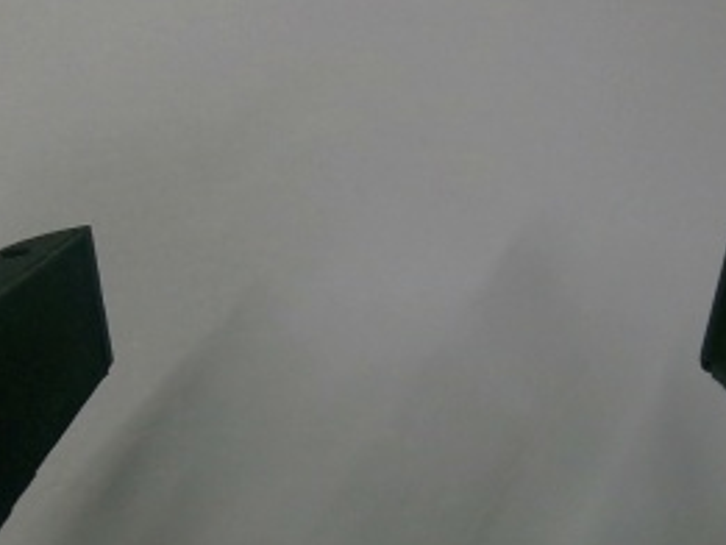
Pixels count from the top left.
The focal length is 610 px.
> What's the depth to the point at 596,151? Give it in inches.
6.1 in
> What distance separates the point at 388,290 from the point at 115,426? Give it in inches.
2.4 in
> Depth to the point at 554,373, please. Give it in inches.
4.9 in
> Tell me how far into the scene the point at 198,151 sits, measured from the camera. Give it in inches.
5.7 in
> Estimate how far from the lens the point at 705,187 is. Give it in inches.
6.0 in
